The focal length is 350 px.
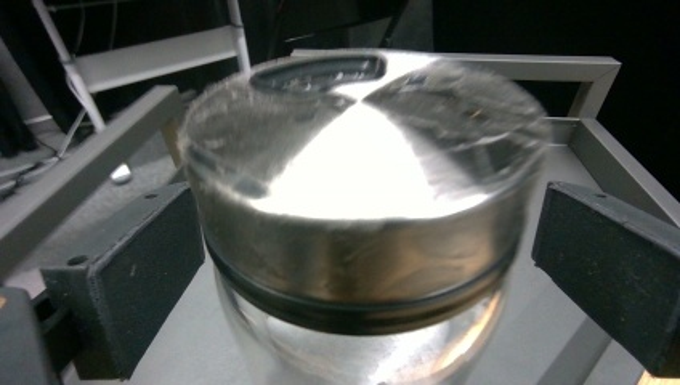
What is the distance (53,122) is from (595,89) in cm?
255.6

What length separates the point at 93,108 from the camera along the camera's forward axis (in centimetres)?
188.9

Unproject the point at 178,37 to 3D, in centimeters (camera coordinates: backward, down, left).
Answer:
(-205.0, -92.0, 95.6)

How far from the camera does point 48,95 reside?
1863mm

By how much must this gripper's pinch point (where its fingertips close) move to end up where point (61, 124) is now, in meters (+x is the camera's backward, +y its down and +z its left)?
(-1.853, -0.393, 1.595)

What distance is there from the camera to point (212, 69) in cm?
244.9

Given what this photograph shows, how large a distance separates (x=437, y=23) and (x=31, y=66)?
1.990 metres

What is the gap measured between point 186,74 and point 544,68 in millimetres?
2554

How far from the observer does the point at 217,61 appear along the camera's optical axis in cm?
243.4

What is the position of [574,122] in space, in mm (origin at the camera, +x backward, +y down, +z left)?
(-228, -46, -155)

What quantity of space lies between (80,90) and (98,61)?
0.590 feet

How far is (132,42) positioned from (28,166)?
0.878 metres

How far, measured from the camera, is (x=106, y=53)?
1847 mm

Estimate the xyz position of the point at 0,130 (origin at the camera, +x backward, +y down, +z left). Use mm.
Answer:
(-1752, -315, 1717)

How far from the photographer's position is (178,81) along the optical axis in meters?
2.351

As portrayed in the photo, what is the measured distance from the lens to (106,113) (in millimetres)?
2164

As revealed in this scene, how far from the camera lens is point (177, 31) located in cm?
211.8

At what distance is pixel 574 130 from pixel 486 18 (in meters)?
0.894

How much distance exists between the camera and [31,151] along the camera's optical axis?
191.0cm
